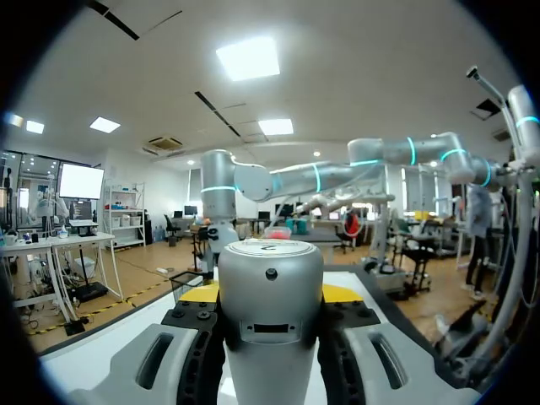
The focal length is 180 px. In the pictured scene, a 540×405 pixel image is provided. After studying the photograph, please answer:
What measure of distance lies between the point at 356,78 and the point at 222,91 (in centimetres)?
178.6

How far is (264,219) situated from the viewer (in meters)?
4.711

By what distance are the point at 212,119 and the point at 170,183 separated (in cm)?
325.4

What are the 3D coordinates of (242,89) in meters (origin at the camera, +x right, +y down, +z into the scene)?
(-0.431, -1.616, 2.018)

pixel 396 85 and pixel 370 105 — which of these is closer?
pixel 396 85

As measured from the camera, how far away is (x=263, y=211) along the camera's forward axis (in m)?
4.887

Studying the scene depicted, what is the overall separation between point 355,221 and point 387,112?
8.294 ft

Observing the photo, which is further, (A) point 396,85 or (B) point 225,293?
(A) point 396,85

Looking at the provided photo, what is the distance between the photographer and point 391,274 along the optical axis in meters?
1.604

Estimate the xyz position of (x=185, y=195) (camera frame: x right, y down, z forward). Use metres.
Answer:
(-3.055, -0.455, 5.596)

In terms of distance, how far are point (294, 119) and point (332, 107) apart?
0.749 metres

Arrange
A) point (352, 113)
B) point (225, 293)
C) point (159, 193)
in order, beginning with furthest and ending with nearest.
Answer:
point (159, 193)
point (352, 113)
point (225, 293)

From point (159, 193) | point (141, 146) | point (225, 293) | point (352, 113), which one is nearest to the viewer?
point (225, 293)

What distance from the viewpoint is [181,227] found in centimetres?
495.2

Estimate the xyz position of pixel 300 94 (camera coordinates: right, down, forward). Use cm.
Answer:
(37.6, -162.7, 214.5)

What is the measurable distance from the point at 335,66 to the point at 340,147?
103.47 inches

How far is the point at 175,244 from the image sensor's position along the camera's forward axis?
14.344 ft

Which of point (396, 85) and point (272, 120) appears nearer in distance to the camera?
point (396, 85)

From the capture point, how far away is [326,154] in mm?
4494

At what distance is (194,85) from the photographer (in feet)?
5.745

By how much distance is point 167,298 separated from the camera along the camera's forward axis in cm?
39.8

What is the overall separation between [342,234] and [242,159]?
3383 mm

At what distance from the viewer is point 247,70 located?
1.558m
